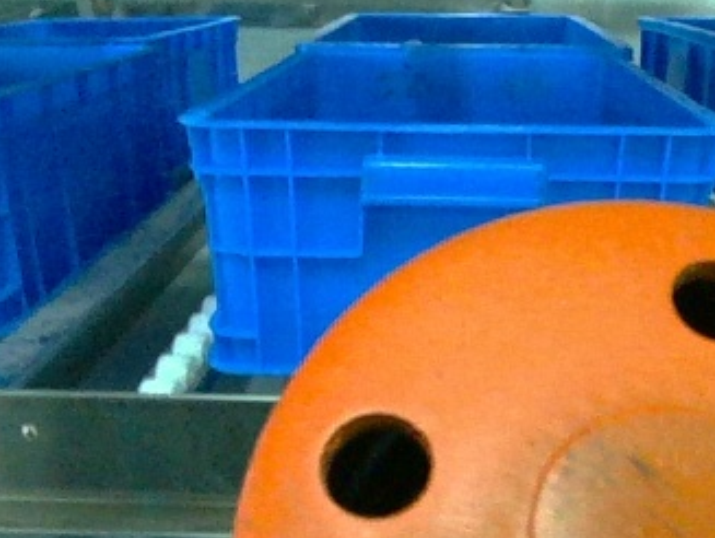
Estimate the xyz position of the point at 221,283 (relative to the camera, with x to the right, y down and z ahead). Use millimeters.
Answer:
(-82, 10, 550)

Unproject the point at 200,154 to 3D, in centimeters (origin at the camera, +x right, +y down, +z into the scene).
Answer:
(-8.9, -6.5, 51.9)

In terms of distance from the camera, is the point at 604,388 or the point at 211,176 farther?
the point at 211,176

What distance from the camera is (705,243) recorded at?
0.085 meters

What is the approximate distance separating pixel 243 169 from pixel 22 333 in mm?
200

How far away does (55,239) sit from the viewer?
704 mm

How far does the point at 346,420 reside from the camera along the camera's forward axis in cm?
8.0

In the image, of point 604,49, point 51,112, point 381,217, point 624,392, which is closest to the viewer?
point 624,392

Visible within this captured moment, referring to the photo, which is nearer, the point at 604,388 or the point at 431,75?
the point at 604,388

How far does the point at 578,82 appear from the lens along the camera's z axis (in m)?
0.878

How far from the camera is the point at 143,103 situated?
2.903 ft

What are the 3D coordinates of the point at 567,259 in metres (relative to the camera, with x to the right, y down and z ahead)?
(0.021, -0.001, 0.085)

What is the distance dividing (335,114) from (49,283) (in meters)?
0.347

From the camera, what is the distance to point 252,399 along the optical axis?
50.2cm

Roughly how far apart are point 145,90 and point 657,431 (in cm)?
87.1

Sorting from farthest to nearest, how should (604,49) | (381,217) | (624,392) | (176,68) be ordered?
1. (176,68)
2. (604,49)
3. (381,217)
4. (624,392)

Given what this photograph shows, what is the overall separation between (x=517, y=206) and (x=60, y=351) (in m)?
0.307

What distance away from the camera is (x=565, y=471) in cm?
7.2

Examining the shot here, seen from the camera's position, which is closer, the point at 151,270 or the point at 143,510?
the point at 143,510

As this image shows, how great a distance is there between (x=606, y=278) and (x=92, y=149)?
2.453ft

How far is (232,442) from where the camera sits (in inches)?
20.21

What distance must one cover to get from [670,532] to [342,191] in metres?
0.452

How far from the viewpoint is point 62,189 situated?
71.7cm
